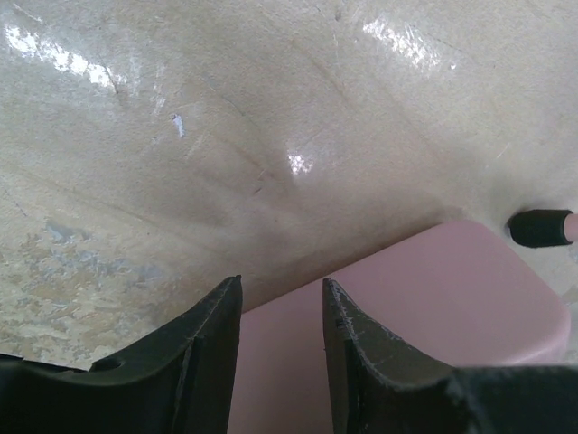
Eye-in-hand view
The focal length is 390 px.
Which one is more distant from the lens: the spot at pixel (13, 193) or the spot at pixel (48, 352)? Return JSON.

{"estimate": "spot at pixel (48, 352)"}

